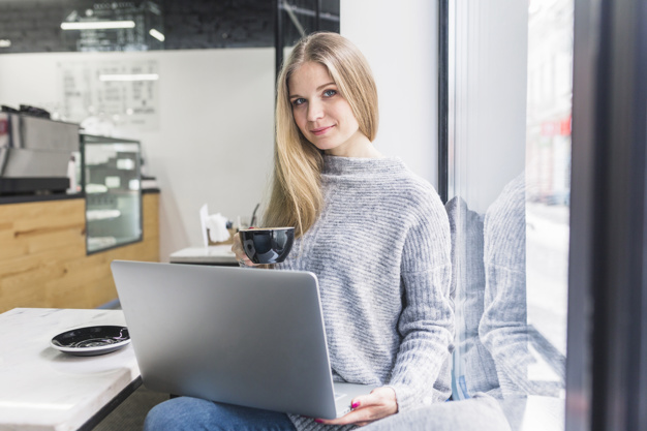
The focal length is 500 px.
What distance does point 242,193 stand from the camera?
543 centimetres

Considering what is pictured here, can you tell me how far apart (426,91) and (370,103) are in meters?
0.59

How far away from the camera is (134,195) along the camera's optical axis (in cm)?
482

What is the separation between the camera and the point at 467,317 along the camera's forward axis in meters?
1.36

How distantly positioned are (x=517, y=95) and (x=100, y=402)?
2.87 feet

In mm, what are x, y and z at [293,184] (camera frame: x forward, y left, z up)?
(1235, 75, 76)

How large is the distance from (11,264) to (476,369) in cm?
280

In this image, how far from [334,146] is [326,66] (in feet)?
0.61

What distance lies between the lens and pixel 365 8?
1760mm

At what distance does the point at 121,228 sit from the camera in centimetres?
454

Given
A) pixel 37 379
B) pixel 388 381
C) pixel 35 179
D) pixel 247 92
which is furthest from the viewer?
pixel 247 92

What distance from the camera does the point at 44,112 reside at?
10.7 ft

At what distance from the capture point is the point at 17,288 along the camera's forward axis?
3002mm

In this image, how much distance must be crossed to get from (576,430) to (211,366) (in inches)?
20.8

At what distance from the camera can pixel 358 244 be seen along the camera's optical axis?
1.11 metres

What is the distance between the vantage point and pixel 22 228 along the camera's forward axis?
3.05 metres

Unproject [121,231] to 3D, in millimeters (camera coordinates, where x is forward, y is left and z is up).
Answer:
(4531, 1821, -140)

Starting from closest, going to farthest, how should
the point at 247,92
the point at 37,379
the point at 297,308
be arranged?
the point at 297,308 → the point at 37,379 → the point at 247,92

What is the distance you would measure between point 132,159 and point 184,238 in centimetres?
109

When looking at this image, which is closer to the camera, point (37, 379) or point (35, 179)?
point (37, 379)

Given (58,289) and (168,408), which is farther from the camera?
(58,289)

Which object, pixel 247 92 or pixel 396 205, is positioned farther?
pixel 247 92

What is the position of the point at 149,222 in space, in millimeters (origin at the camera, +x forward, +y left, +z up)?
(5148, 1784, -74)
